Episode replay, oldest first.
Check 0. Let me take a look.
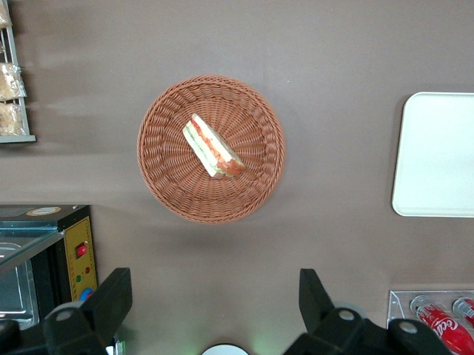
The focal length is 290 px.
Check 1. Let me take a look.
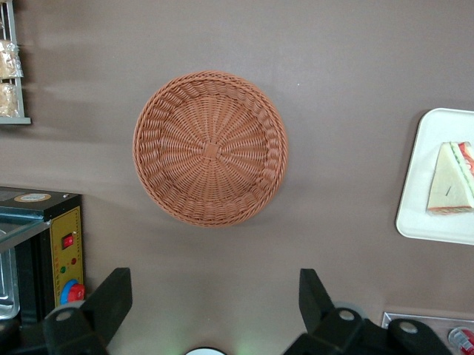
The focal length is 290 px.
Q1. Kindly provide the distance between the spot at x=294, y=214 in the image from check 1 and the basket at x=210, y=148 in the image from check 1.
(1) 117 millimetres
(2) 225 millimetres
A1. (2) 225 millimetres

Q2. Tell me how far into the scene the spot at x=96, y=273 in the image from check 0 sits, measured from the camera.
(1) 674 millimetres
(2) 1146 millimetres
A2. (1) 674 millimetres

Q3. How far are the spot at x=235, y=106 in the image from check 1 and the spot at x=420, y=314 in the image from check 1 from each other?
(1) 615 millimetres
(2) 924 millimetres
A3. (1) 615 millimetres

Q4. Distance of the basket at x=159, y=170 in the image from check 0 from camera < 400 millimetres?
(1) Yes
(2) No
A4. (2) No

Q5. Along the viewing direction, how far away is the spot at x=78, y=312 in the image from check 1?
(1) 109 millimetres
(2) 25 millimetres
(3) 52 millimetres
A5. (1) 109 millimetres

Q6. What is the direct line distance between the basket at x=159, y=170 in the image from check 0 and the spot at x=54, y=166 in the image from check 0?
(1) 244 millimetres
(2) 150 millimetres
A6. (1) 244 millimetres

